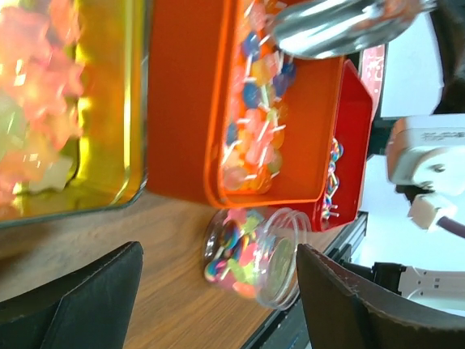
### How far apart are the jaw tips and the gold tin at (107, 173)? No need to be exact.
0.06 metres from the fingertips.

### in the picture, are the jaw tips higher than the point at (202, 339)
Yes.

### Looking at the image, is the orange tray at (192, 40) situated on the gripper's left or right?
Left for the orange tray at (192, 40).

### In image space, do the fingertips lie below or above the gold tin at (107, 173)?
The fingertips appear below the gold tin at (107, 173) in the photo.

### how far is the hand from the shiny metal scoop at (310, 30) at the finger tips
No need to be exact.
Roughly 0.22 metres.

